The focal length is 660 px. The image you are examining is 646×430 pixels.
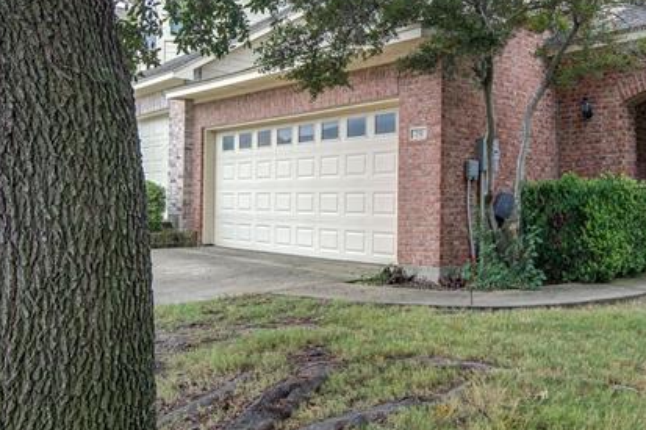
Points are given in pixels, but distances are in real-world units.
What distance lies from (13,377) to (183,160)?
37.0 ft

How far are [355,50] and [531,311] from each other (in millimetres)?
3153

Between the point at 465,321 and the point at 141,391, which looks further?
the point at 465,321

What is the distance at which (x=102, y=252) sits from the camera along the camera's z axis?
2.65 metres

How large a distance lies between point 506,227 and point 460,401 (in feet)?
15.0

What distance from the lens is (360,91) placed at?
31.0 ft

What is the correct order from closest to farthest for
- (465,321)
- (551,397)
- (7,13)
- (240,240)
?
(7,13) → (551,397) → (465,321) → (240,240)

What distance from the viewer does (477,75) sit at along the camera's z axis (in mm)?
7473

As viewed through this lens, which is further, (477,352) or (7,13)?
(477,352)

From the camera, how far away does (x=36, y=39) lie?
258 centimetres

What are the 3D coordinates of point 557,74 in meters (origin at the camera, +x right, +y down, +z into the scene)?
(2.89, -1.72, 7.56)

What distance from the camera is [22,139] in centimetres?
259

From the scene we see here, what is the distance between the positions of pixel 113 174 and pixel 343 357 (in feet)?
7.45

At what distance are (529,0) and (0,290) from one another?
572cm

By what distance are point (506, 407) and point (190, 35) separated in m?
3.86

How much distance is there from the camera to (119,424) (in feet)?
8.94

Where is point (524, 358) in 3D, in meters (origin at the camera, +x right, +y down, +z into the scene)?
(1.35, 0.95, 4.20)

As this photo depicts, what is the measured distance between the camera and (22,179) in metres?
2.60

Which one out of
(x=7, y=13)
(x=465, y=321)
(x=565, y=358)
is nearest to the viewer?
(x=7, y=13)

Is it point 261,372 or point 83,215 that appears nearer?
point 83,215

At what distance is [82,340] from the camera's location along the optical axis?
2650 mm

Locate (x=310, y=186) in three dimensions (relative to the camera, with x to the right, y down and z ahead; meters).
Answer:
(-0.09, -0.47, 10.90)

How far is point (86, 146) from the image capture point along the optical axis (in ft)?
8.58
